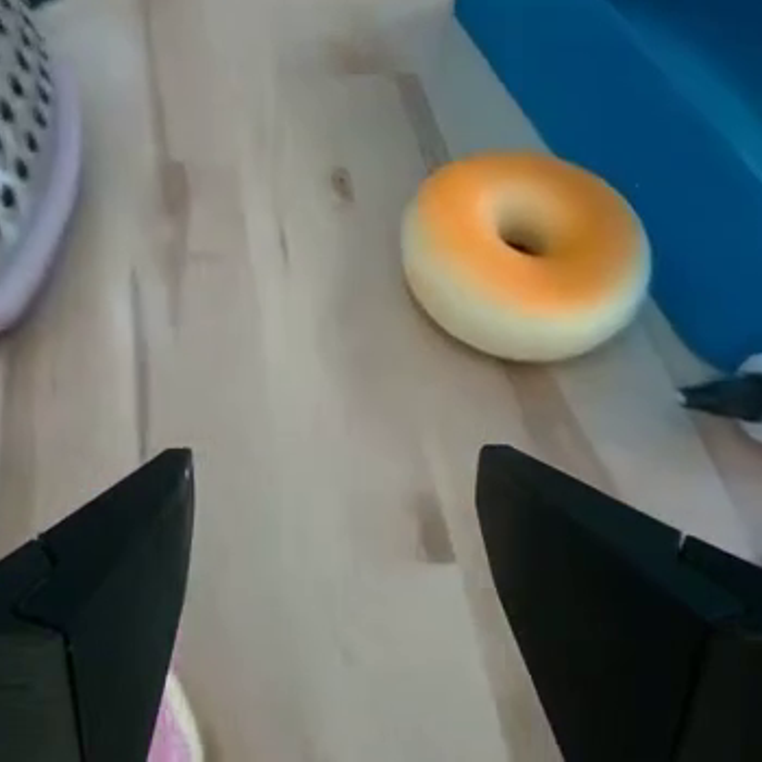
Along where the gripper points, the separation between its tips and the doughnut at (527, 249) is 14.5 cm.
Centering the claw on the doughnut at (527, 249) means moving it 7.3 cm right and 0.8 cm up.
